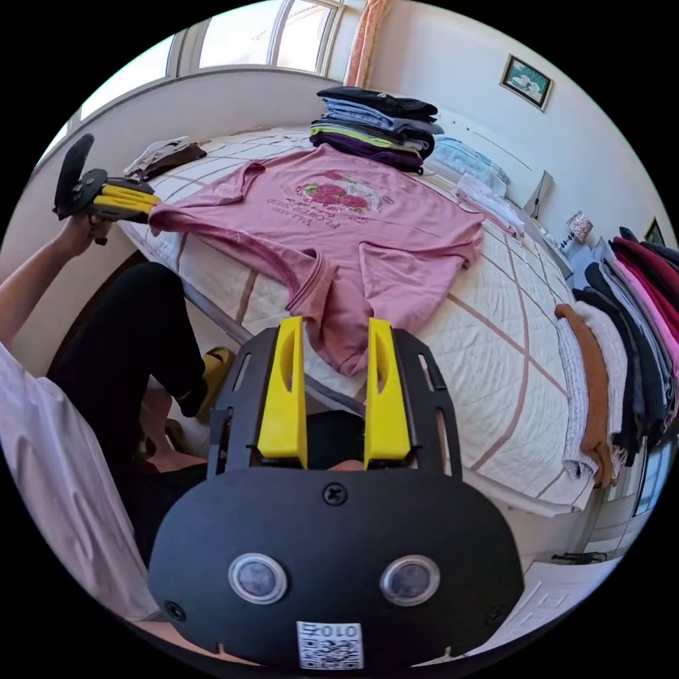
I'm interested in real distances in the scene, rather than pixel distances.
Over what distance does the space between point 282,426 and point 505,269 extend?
18.50 inches

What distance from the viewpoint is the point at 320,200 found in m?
0.260

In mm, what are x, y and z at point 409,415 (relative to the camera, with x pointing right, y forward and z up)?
(26, 69, -26)

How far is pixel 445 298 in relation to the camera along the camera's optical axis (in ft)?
0.713

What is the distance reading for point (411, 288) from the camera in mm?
206

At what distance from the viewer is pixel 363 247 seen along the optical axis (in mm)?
213

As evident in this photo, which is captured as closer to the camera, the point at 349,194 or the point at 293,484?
the point at 293,484

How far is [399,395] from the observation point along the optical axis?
7.6 centimetres

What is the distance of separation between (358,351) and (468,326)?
14.0cm

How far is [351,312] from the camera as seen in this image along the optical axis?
193mm

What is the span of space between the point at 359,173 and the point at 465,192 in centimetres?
34.8

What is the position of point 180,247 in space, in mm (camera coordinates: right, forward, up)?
(-262, 235, 162)

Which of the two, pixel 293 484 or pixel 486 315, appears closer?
pixel 293 484

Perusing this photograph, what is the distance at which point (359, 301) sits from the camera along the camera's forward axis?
7.74 inches

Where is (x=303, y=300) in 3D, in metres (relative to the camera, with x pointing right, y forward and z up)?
(-0.035, 0.182, 0.044)

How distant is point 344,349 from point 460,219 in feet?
1.479

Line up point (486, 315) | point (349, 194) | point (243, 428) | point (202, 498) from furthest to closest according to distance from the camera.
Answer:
point (349, 194)
point (486, 315)
point (243, 428)
point (202, 498)

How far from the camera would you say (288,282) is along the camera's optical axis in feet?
0.655

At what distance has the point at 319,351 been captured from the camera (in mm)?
189

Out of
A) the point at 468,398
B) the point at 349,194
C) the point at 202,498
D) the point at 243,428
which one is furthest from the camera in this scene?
the point at 349,194

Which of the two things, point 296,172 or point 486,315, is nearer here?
point 486,315

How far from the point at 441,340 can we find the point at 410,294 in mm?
60

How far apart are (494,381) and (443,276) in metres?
0.139
